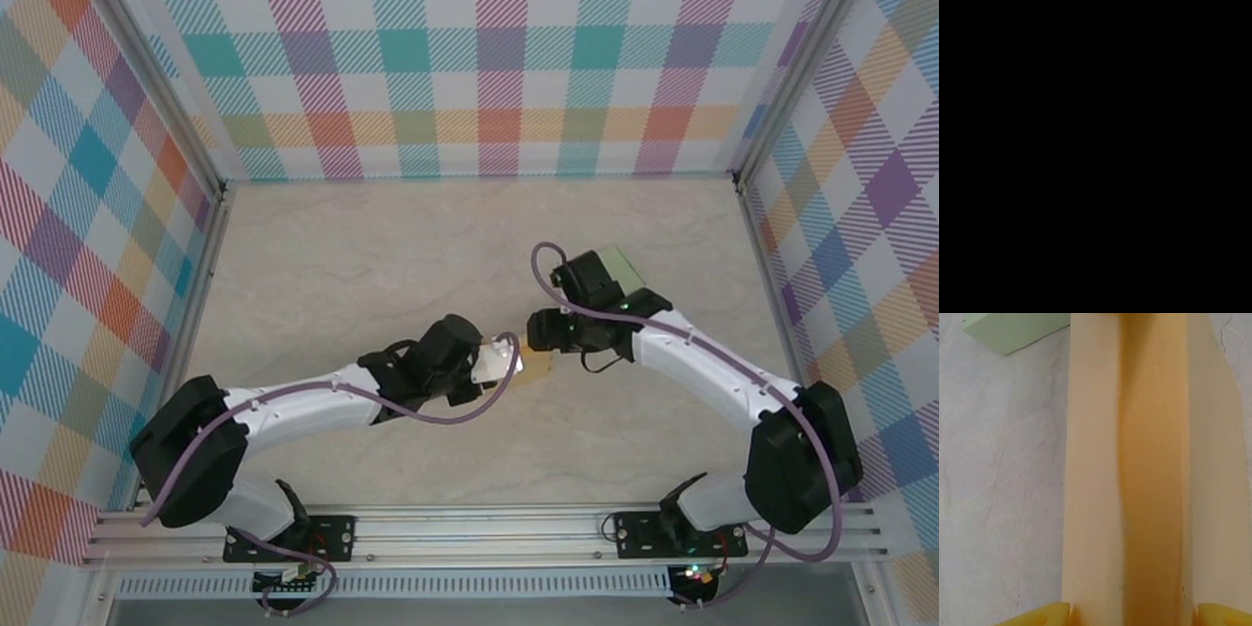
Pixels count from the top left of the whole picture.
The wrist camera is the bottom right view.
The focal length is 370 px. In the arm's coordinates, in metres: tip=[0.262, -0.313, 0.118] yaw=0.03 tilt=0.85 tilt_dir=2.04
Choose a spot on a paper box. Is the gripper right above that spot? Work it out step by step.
Paper box: pixel (1156, 494)
Spot straight below the gripper: (1135, 624)
Offset right in the image ~ 0.008 m
Offset up in the image ~ 0.032 m
Image right, in the arm's axes = (cos(yaw), sin(yaw)) = (cos(0.03), sin(0.03)) = (1.000, 0.030)
Image up, in the arm's axes = (-sin(yaw), cos(yaw)) = (-0.030, 1.000)
Move = offset right * image right + offset up * image up = 0.008 * (1.000, 0.030) + 0.032 * (-0.030, 1.000) = (0.007, 0.032) m
Goal = tip + move = (0.262, -0.313) + (0.007, 0.032) = (0.269, -0.281) m
Distance to move = sqrt(0.007**2 + 0.032**2) = 0.033 m
Lined up (within 0.02 m)? 0.033 >= 0.02, so no
